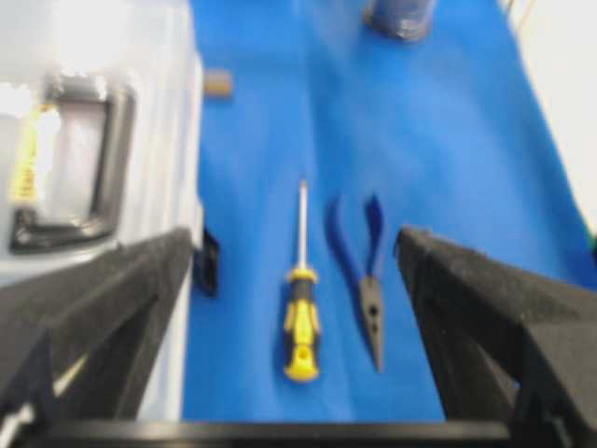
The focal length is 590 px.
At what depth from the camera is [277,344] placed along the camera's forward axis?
1.434ft

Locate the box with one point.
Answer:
(93,111)

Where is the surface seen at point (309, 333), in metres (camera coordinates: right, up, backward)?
(0.015, -0.080, -0.420)

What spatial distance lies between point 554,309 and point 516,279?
0.054ft

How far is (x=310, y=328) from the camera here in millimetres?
424

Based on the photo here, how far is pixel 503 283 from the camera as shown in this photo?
11.2 centimetres

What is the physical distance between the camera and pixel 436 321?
0.139 meters

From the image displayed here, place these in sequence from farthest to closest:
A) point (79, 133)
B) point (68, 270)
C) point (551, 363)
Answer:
point (79, 133) → point (68, 270) → point (551, 363)

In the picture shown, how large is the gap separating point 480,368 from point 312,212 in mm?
381

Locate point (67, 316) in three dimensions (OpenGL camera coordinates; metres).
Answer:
(-0.036, -0.016, -0.097)

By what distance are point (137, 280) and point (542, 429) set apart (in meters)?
0.082

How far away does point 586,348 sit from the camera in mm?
88

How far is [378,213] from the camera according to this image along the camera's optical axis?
1.659 ft

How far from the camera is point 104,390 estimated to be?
127 millimetres

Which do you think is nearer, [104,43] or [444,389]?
[444,389]

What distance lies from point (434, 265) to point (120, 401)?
7.4 cm

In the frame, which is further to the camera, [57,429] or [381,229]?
[381,229]

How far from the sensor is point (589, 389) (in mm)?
88
